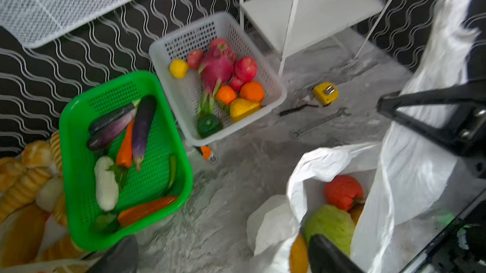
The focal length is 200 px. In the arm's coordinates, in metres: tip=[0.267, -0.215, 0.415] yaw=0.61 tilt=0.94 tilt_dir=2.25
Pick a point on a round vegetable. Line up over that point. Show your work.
Round vegetable: pixel (344, 190)
Going straight down, the gripper lands at: (241, 243)
Gap right in the picture ≈ 0.224 m
Gap up in the picture ≈ 0.091 m
Picture right, in the arm's axes = (cos(yaw), sin(yaw)) = (cos(0.61), sin(0.61)) = (0.820, 0.573)
Picture up, in the arm's axes = (-sin(yaw), cos(yaw)) = (-0.573, 0.820)
Move = gap right × picture right + gap up × picture up = 0.224 × (0.820, 0.573) + 0.091 × (-0.573, 0.820) = (0.132, 0.203) m
Goal = tip + move = (0.267, -0.215) + (0.132, 0.203) = (0.399, -0.012) m
Length of the move = √(0.132² + 0.203²) = 0.242 m
Already lined up (within 0.02 m)? 0.242 ≥ 0.02, so no
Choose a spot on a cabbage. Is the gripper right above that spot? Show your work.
Cabbage: pixel (329, 226)
Going straight down, the gripper lands at: (241, 243)
Gap right in the picture ≈ 0.172 m
Gap up in the picture ≈ 0.026 m
Picture right, in the arm's axes = (cos(yaw), sin(yaw)) = (cos(0.61), sin(0.61)) = (0.820, 0.573)
Picture up, in the arm's axes = (-sin(yaw), cos(yaw)) = (-0.573, 0.820)
Move = gap right × picture right + gap up × picture up = 0.172 × (0.820, 0.573) + 0.026 × (-0.573, 0.820) = (0.126, 0.120) m
Goal = tip + move = (0.267, -0.215) + (0.126, 0.120) = (0.393, -0.095) m
Length of the move = √(0.126² + 0.120²) = 0.174 m
Lined up (within 0.02 m)? 0.174 ≥ 0.02, so no
